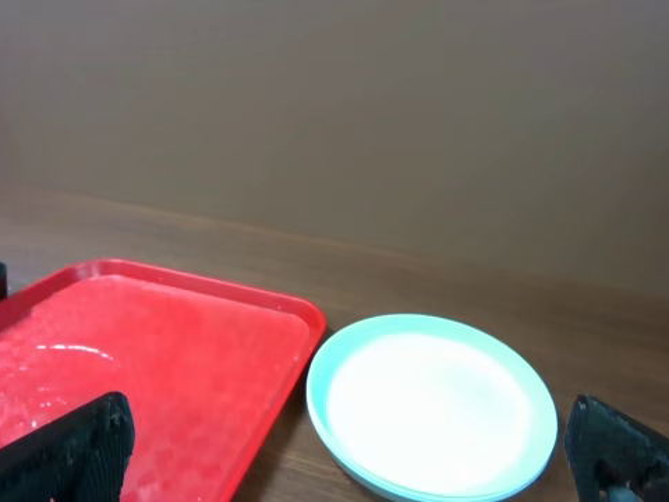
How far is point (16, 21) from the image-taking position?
0.667m

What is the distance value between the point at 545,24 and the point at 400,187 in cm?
24.8

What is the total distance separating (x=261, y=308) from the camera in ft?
1.540

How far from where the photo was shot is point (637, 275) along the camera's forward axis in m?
0.562

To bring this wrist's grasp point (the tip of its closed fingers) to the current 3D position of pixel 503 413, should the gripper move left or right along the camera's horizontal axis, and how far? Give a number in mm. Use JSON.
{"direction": "right", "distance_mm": 127}

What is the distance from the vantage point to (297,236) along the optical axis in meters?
0.656

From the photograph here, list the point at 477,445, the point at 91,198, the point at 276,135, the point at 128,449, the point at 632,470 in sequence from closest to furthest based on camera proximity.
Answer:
the point at 632,470, the point at 128,449, the point at 477,445, the point at 276,135, the point at 91,198

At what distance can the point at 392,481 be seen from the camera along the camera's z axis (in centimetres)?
28.8

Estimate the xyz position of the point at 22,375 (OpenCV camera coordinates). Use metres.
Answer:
(-0.244, 0.098, 0.360)

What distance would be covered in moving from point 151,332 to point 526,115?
0.473m

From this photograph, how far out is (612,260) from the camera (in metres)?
0.563

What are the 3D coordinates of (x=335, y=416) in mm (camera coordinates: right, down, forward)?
(1, 121, 331)

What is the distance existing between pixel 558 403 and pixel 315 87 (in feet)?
1.485

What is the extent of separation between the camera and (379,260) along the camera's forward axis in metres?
0.605

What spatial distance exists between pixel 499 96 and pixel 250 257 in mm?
364

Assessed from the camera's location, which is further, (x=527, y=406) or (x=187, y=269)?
(x=187, y=269)

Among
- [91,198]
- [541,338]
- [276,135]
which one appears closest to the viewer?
[541,338]

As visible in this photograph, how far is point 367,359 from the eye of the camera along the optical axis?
0.388 metres

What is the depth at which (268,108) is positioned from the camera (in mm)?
612

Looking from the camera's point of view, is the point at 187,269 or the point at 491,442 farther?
the point at 187,269

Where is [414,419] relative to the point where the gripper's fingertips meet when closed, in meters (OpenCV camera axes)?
(0.057, 0.091, 0.241)

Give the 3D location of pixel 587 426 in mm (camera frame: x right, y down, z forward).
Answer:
(49, 34, 86)

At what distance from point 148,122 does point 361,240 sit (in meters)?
0.359

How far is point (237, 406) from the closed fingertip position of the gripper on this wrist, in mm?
275

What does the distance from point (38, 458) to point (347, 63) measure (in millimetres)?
561

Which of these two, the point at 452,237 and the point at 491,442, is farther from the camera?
the point at 452,237

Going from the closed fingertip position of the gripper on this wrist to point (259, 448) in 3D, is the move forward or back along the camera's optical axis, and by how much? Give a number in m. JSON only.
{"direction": "forward", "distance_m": 0.215}
